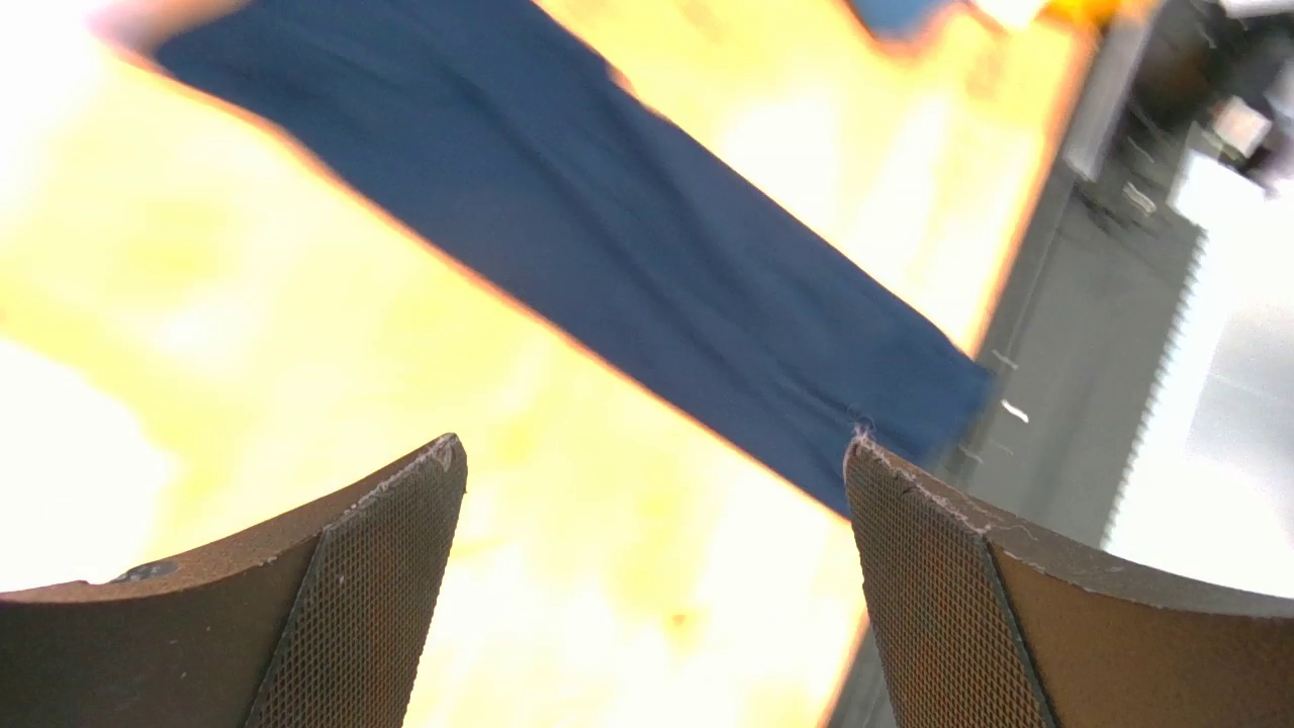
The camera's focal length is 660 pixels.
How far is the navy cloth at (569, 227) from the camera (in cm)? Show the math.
True span ~ 17.3 cm
Edge pixels: (521, 300), (648, 110)
Apparent span = sqrt((648 - 521)**2 + (300 - 110)**2) = 229 px
Depth = focal length * true span / apparent span = 660 * 17.3 / 229 = 49.9 cm
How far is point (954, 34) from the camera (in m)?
0.509
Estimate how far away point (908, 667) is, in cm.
11.1
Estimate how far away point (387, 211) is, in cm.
47.9
